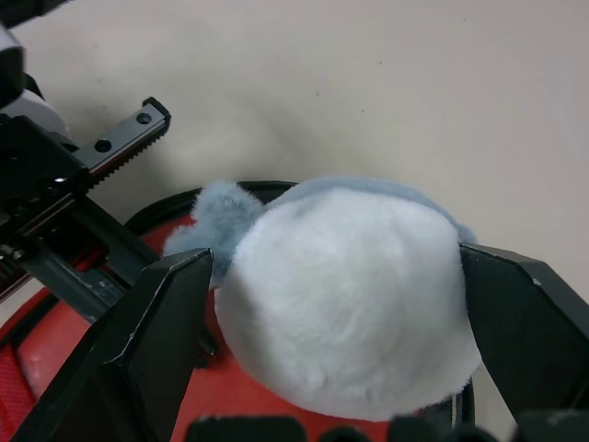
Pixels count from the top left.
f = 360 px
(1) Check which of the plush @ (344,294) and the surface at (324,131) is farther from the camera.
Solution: The surface at (324,131)
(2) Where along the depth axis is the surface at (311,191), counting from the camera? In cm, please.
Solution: Around 9.9 centimeters
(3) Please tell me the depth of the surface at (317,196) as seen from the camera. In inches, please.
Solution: Around 3.7 inches
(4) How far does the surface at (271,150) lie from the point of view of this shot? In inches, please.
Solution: Around 8.3 inches
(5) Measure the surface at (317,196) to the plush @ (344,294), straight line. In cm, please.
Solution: Around 2.6 centimeters
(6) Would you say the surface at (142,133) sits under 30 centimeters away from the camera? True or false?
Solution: True
